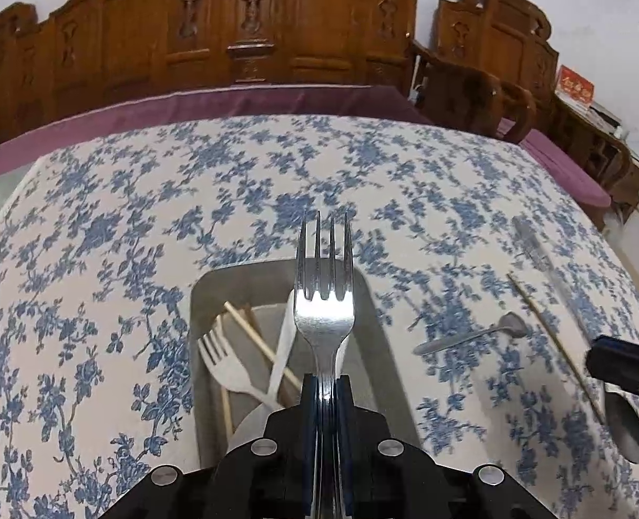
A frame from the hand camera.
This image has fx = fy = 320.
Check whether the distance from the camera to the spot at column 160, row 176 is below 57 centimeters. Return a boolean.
True
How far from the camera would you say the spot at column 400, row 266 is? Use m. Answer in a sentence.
The camera is separated from the spot at column 400, row 266 by 0.318 meters.
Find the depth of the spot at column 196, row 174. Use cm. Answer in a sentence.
The depth of the spot at column 196, row 174 is 39.4 centimeters.
